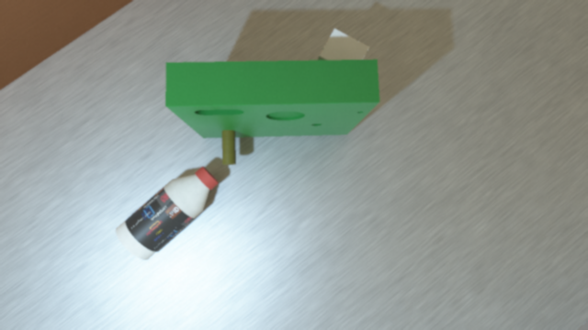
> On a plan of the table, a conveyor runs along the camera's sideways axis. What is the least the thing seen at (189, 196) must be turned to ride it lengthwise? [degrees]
43
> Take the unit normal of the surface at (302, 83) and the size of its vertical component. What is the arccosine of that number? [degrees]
0
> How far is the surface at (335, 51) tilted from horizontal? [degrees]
0
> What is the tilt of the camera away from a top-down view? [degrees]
6
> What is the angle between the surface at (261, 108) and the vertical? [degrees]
1
